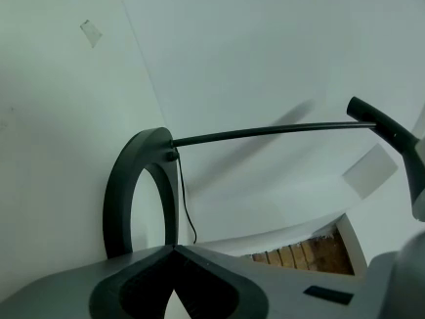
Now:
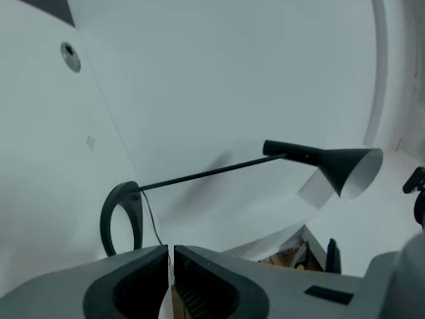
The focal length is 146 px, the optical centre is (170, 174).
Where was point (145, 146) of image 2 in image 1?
[182, 78]
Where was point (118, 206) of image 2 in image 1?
[147, 175]
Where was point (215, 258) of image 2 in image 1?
on the gripper
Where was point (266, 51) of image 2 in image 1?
out of view
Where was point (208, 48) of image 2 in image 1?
out of view
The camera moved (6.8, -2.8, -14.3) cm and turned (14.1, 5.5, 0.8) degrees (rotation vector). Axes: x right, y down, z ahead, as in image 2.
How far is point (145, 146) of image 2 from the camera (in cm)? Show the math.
Match in image 1: (182, 78)
Lens distortion: too large to triangulate
Depth ≈ 41.1 cm
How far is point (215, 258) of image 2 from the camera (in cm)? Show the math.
Match in image 1: it moves with the camera, so can't triangulate
Depth ≈ 7.7 cm
